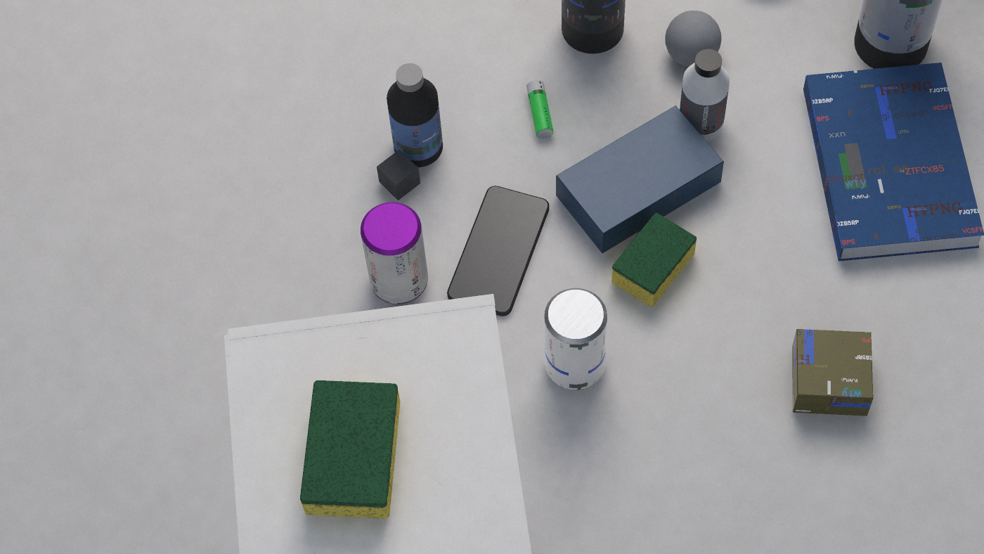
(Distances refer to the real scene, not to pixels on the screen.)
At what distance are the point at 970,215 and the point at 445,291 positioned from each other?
59.7 centimetres

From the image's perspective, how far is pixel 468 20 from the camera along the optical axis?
2273 millimetres

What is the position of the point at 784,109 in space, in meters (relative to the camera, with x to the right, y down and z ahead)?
(0.347, -0.198, 2.197)

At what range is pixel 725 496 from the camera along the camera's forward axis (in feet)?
6.457

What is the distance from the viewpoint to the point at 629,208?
6.843ft

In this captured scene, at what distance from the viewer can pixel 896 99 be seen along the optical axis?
2.162 metres

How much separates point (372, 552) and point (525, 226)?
2.463ft

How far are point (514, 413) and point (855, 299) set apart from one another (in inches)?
15.93

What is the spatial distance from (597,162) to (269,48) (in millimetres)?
443

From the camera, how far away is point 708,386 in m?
2.030

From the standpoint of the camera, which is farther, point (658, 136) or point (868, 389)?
point (658, 136)

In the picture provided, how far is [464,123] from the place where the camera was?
7.225 ft

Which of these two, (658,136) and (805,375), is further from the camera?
(658,136)

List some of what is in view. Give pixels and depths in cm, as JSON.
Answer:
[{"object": "bottle", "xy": [706, 93], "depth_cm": 209.7}, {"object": "sponge", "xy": [351, 449], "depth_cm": 144.4}]

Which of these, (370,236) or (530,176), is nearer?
(370,236)

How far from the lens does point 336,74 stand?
2.241m

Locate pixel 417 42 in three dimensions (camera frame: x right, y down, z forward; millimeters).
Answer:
(-91, -285, 2260)

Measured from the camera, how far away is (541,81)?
7.235 feet
